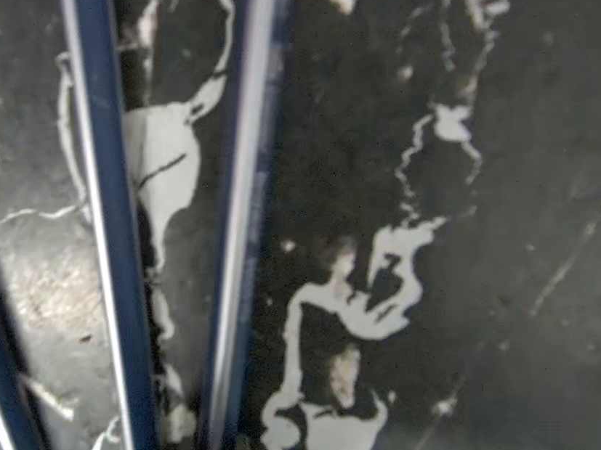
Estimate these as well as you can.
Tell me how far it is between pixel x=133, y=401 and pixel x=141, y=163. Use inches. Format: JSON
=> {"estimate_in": 1.7}
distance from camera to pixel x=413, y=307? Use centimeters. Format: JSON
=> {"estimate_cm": 9.0}
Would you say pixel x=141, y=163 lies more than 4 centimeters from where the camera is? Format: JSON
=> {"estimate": true}
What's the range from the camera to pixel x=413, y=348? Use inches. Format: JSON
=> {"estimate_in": 3.7}
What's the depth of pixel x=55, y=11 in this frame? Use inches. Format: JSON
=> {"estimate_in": 2.7}
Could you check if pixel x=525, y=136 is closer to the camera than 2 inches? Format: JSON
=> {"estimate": false}
